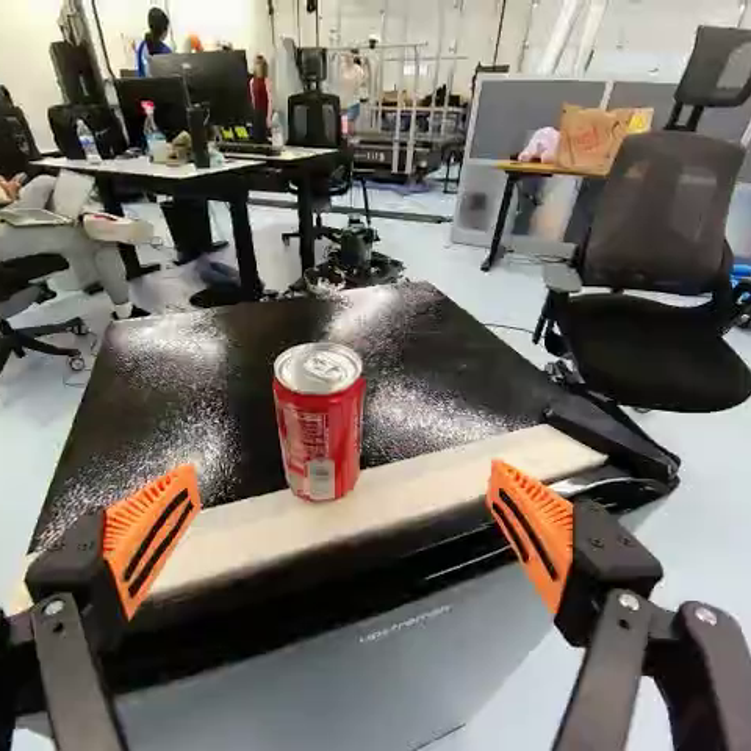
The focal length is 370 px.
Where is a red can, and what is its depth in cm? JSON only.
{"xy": [321, 431], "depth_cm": 22.3}
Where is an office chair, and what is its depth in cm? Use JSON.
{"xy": [667, 251], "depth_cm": 115.4}
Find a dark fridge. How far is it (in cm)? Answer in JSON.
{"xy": [166, 401], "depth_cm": 35.3}
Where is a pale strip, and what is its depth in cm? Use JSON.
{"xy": [416, 493], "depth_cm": 27.4}
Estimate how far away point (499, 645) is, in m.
0.400
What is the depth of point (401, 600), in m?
0.244
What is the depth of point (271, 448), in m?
0.309
